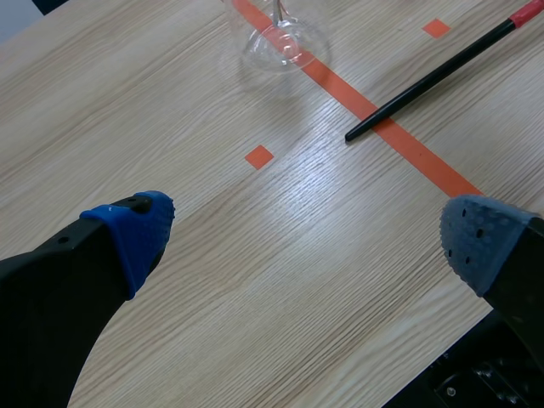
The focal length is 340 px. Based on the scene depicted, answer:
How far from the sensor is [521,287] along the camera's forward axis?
7.8 centimetres

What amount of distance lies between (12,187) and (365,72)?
0.368 m

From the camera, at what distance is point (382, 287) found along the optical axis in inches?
9.27

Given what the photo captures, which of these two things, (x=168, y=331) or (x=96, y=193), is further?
(x=96, y=193)

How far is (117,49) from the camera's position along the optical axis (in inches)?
15.34

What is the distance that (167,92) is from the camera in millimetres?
348

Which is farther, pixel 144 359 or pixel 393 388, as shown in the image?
pixel 144 359

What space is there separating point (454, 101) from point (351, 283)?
0.180 metres

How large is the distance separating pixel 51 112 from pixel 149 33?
14.3 centimetres

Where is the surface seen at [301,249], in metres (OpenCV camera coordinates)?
(0.020, 0.030, 0.257)

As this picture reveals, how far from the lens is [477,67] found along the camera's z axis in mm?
292

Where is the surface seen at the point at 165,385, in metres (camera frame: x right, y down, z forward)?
(-0.078, 0.125, 0.236)

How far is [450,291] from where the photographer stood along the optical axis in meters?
0.227

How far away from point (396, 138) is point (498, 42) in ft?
0.449

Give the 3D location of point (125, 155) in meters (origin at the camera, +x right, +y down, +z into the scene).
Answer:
(-0.146, -0.053, 0.325)

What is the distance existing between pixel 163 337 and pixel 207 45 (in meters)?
0.300

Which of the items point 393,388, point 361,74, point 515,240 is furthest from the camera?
point 361,74

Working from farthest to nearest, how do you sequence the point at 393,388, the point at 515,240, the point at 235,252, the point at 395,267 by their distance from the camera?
1. the point at 235,252
2. the point at 395,267
3. the point at 393,388
4. the point at 515,240

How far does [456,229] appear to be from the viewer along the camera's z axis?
0.098 m

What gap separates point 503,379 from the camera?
0.653 ft

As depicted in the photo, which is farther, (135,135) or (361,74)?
(135,135)

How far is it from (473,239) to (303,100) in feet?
0.816

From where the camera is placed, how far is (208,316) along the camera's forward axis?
0.250 m
